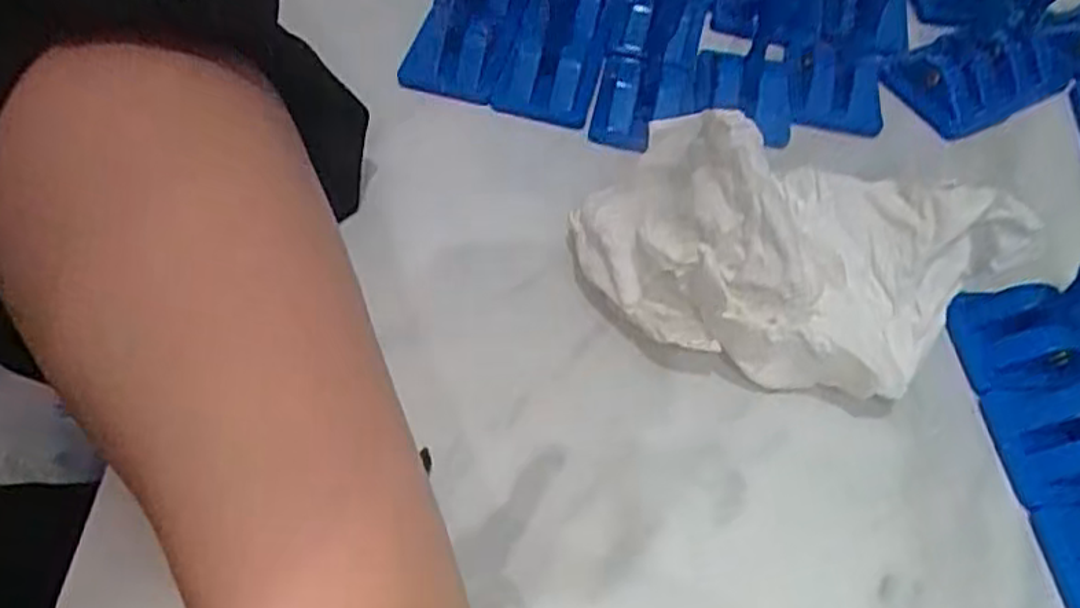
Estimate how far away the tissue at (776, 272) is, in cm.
22.5
